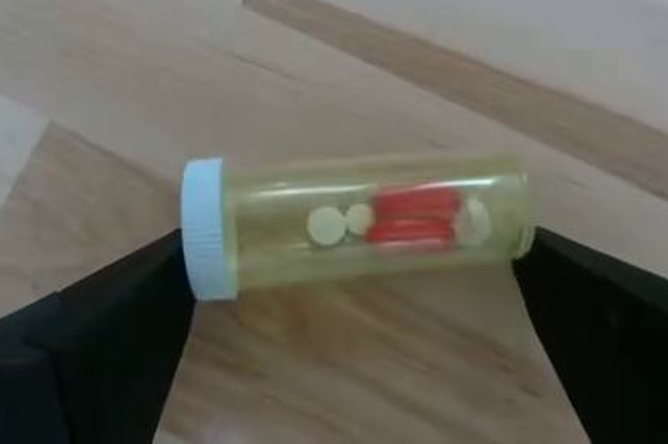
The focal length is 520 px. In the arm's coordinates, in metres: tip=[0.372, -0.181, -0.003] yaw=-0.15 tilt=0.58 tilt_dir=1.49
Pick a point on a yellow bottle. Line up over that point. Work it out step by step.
Yellow bottle: pixel (352, 218)
Spot straight below the gripper: (363, 252)
Error right in the picture ≈ -0.003 m
Error up in the picture ≈ 0.005 m
Picture right, in the arm's axes = (cos(yaw), sin(yaw)) = (cos(-0.15), sin(-0.15)) = (0.989, -0.149)
Picture up, in the arm's axes = (-sin(yaw), cos(yaw)) = (0.149, 0.989)
Move = error right · picture right + error up · picture up = -0.003 · (0.989, -0.149) + 0.005 · (0.149, 0.989) = (-0.002, 0.005) m
Goal = tip + move = (0.372, -0.181) + (-0.002, 0.005) = (0.370, -0.176) m
Distance to move = √((-0.002)² + 0.005²) = 0.005 m
Lined up before the move (within 0.02 m)? 0.005 < 0.02, so yes
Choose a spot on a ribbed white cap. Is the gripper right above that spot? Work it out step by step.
Ribbed white cap: pixel (210, 270)
Spot straight below the gripper: (363, 252)
Error right in the picture ≈ -0.029 m
Error up in the picture ≈ -0.004 m
Picture right, in the arm's axes = (cos(yaw), sin(yaw)) = (cos(-0.15), sin(-0.15)) = (0.989, -0.149)
Picture up, in the arm's axes = (-sin(yaw), cos(yaw)) = (0.149, 0.989)
Move = error right · picture right + error up · picture up = -0.029 · (0.989, -0.149) + (-0.004) · (0.149, 0.989) = (-0.029, 0.000) m
Goal = tip + move = (0.372, -0.181) + (-0.029, 0.000) = (0.343, -0.181) m
Distance to move = √((-0.029)² + 0.000²) = 0.029 m
Lined up (within 0.02 m)? 0.029 ≥ 0.02, so no
